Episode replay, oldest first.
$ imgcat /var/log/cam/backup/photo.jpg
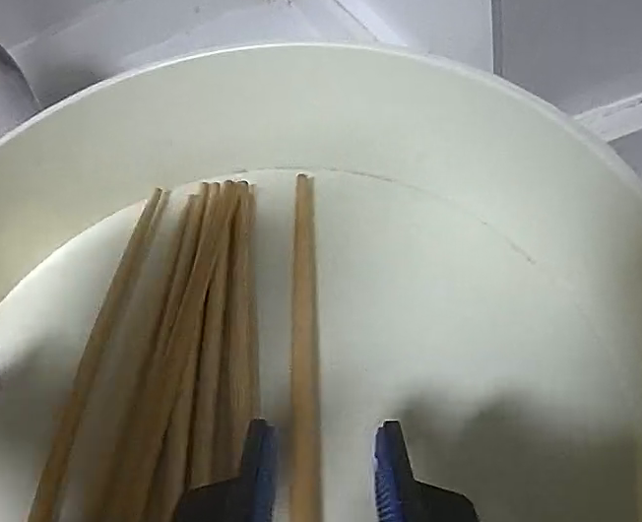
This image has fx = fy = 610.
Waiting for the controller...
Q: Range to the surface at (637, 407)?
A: 0.15 m
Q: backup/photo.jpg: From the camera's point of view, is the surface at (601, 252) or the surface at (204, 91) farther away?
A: The surface at (204, 91)
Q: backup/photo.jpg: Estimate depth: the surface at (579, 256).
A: 0.17 m
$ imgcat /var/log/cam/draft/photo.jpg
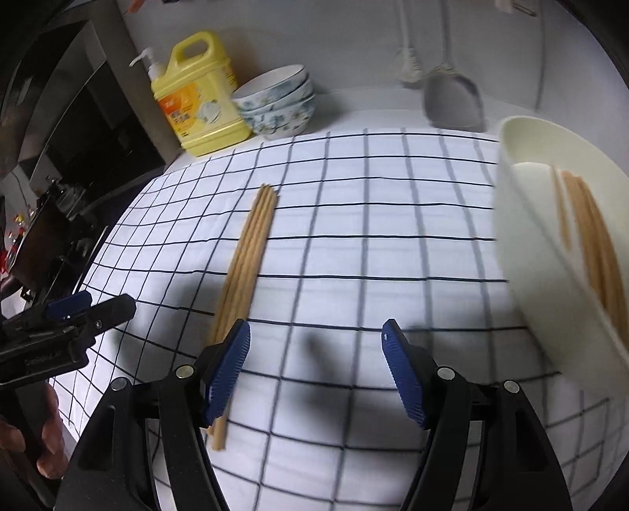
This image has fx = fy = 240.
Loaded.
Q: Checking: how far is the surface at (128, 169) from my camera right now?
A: 0.40 m
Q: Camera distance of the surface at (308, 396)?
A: 0.14 m
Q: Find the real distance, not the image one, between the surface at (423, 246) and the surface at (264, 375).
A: 0.15 m
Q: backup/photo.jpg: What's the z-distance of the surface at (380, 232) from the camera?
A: 0.22 m
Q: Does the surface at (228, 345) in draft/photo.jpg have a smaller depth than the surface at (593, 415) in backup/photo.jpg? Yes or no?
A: Yes
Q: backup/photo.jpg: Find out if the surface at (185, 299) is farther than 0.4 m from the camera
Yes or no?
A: No
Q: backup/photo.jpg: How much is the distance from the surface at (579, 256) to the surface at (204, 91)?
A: 0.15 m
